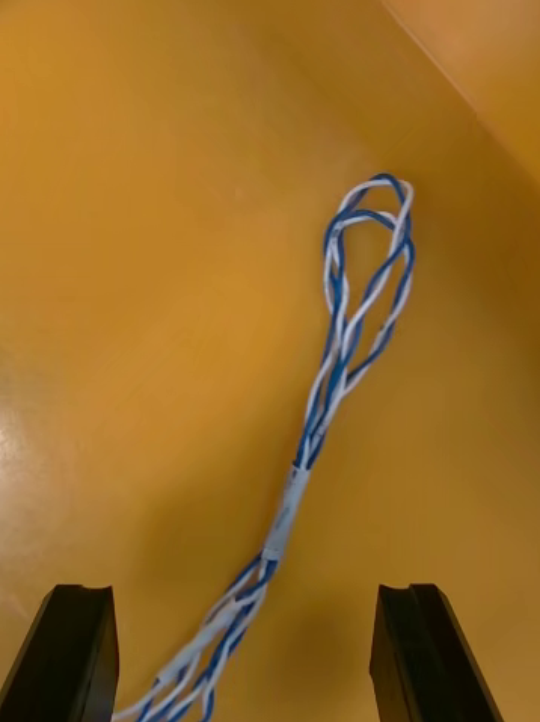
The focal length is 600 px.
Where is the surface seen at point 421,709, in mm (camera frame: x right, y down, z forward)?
(20, 45, 82)

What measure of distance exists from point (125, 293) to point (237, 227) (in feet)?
0.087

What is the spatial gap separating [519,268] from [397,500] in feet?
0.180

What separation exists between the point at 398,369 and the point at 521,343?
0.087 ft

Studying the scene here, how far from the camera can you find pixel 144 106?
0.118 metres

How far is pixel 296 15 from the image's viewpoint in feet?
0.388

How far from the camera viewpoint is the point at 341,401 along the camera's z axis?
0.125m

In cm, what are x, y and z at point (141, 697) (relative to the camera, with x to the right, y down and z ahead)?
(-2.7, 7.0, 12.7)

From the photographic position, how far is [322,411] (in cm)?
12.4

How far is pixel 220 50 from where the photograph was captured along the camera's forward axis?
118 mm

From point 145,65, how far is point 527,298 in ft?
0.305

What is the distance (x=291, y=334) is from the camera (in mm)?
123

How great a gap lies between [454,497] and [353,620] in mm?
33

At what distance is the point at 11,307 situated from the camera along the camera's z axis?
4.70 inches

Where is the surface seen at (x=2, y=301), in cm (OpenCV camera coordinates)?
(-5.5, -1.2, 11.9)

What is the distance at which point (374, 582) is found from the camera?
0.129 m

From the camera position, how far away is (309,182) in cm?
12.1

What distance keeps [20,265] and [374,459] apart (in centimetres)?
8.3
